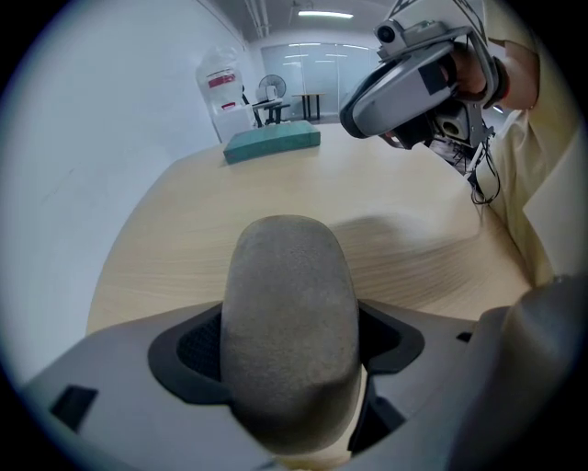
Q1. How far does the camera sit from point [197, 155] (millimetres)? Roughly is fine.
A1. 446 mm

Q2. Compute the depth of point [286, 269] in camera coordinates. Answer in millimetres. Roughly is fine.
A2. 70 mm

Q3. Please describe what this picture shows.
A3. A rounded grey object is seen close up between the jaws of a gripper over a pale table, with a flat teal item farther along it, a person at the right holding another grey device, and an indoor room with a fan in the background.

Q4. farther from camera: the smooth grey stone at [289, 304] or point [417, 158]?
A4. point [417, 158]

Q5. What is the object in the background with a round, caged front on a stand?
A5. An electric fan

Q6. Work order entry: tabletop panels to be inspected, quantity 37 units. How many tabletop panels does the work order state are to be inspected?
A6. The work order states that 37 units are to be inspected.

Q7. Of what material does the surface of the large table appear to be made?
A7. Light-coloured wood or wood-effect laminate

